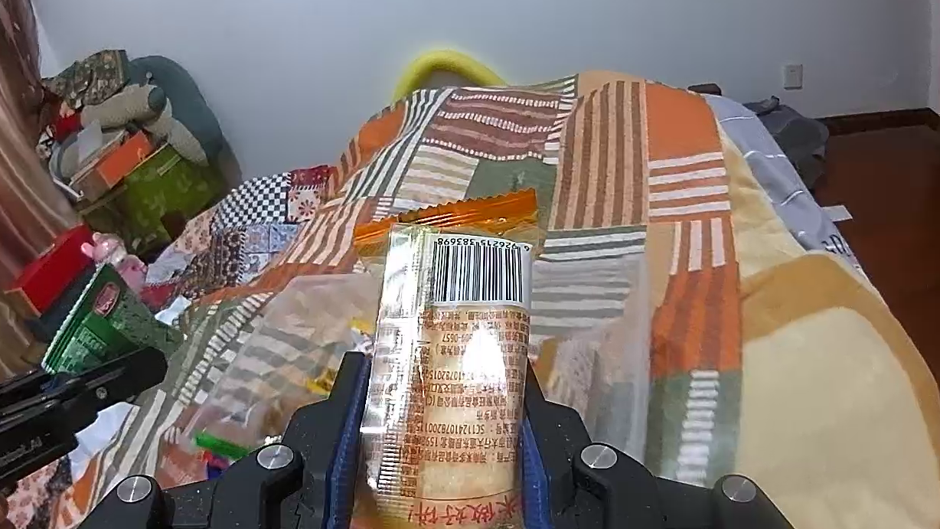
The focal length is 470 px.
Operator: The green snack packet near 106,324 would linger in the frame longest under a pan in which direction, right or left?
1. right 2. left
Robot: 2
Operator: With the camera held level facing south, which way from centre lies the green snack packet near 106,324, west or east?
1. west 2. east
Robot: 2
